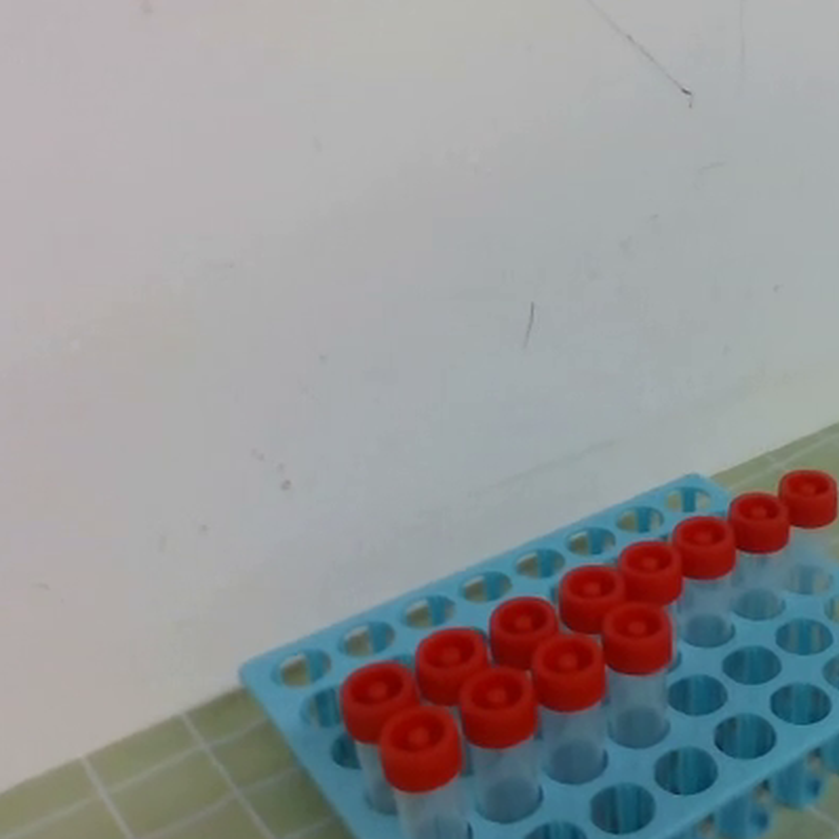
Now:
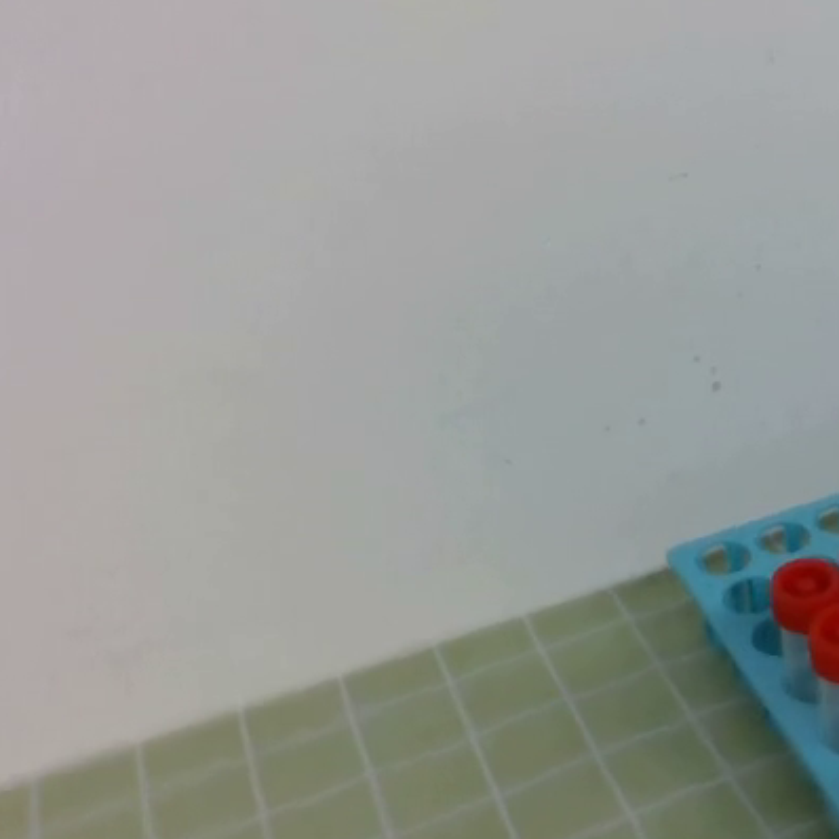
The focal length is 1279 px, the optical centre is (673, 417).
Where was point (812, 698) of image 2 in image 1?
[393, 810]
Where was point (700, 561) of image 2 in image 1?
[277, 674]
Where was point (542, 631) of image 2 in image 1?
[104, 772]
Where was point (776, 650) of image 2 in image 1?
[355, 763]
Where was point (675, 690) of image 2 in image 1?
[257, 818]
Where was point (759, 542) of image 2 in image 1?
[342, 646]
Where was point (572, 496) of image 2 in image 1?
[125, 620]
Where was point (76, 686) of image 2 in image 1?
out of view
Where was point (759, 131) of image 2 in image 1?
[307, 223]
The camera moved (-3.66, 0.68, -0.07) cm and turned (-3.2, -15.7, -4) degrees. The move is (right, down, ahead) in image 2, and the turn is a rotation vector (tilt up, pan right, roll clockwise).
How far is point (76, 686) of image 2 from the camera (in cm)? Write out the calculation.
Same point in image 1: out of view, so can't triangulate
Estimated depth ≈ 63.9 cm
